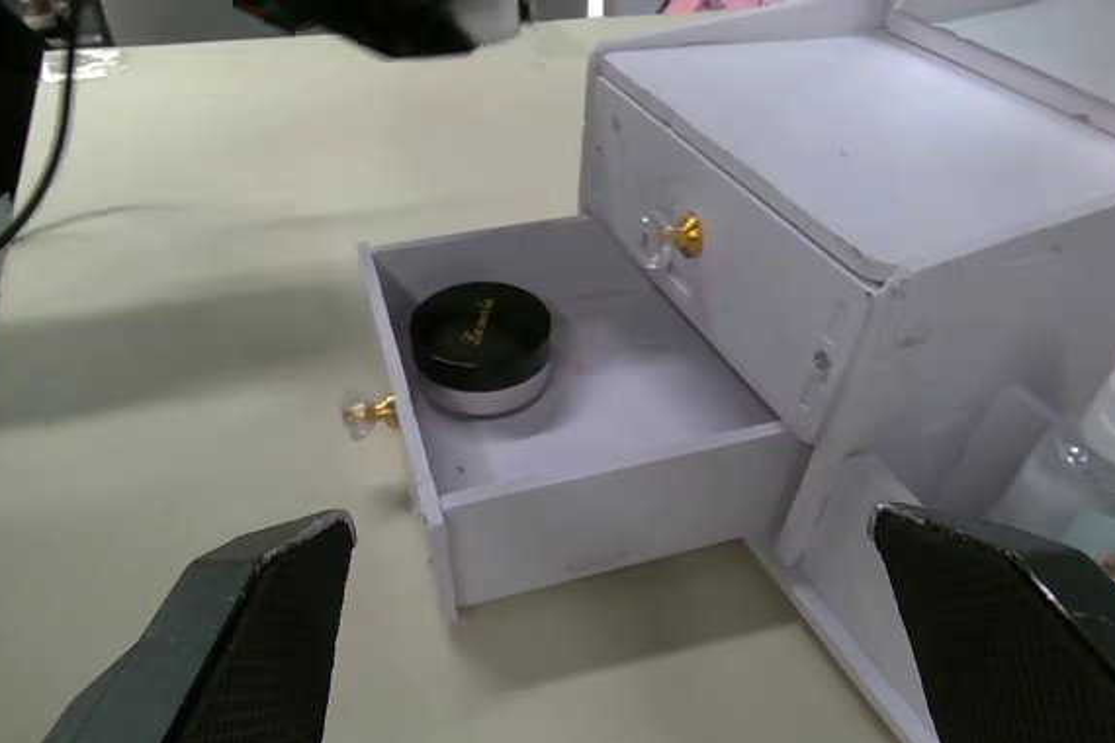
Question: If the camera's axes are x right, y forward, z up, what are the coordinates of the gold knob relative to the camera, in inches?
Answer: (-2.5, 10.4, 0.6)

Question: quick one: x, y, z of the compact from the camera in inches? axes x right, y forward, z up.
Answer: (-1.0, 11.1, 1.9)

